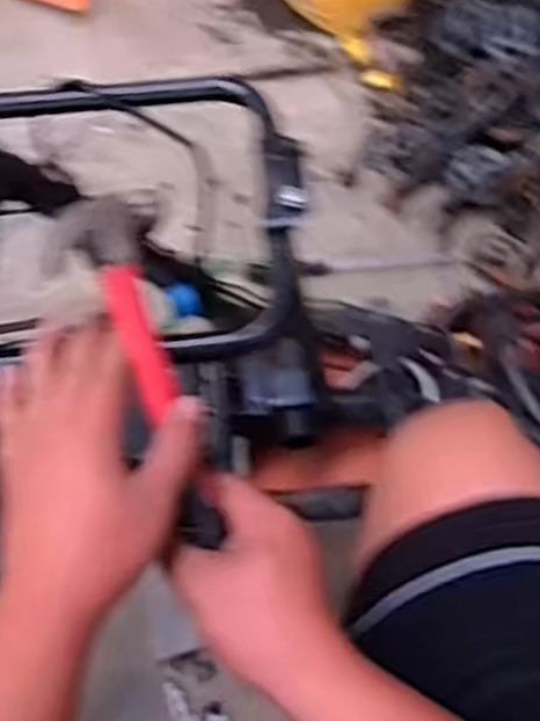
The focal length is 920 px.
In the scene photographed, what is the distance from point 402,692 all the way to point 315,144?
1.100m

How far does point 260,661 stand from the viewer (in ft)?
1.631

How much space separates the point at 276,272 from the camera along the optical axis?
23.05 inches

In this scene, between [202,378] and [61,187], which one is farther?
[202,378]

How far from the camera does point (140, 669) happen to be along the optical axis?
43.16 inches

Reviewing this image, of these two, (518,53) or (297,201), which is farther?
(518,53)

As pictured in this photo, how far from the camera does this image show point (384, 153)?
54.58 inches

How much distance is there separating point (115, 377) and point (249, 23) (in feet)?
3.879

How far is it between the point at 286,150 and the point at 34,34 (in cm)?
117.9

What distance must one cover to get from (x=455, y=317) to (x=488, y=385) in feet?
0.351

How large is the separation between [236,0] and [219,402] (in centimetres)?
96.0

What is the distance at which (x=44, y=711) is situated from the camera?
0.446 m

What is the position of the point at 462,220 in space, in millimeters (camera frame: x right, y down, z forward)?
(290, -210, 1355)

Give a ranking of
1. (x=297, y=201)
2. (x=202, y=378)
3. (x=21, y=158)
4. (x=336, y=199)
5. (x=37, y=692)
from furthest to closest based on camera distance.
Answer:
(x=336, y=199)
(x=202, y=378)
(x=21, y=158)
(x=297, y=201)
(x=37, y=692)

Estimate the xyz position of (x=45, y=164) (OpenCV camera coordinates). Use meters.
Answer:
(-0.185, -0.162, 0.747)

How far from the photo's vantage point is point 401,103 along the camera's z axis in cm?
145.0

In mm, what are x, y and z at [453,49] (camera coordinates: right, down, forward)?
(294, -498, 1416)

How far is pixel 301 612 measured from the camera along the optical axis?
510mm

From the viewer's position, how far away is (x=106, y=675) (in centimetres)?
108.7

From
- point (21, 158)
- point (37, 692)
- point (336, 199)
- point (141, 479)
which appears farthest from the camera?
point (336, 199)

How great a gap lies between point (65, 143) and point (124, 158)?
0.305 feet

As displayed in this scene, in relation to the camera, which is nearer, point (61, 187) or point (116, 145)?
point (61, 187)

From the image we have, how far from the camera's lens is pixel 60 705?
17.79 inches
